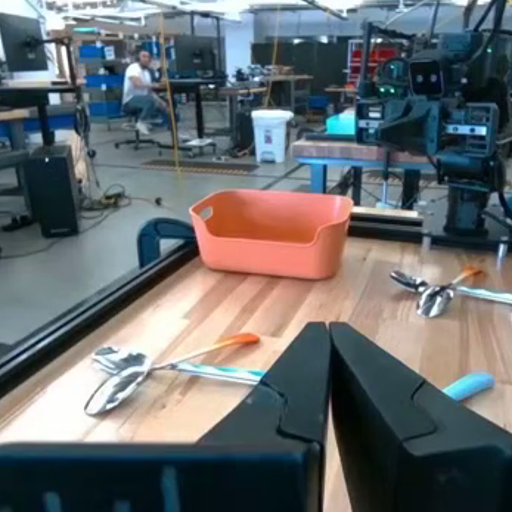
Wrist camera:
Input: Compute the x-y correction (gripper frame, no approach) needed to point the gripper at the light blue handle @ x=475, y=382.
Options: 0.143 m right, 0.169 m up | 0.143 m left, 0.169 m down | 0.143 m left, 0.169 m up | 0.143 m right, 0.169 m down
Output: 0.143 m right, 0.169 m down
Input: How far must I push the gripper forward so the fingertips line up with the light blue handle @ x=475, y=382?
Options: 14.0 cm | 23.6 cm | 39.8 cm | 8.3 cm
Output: 23.6 cm
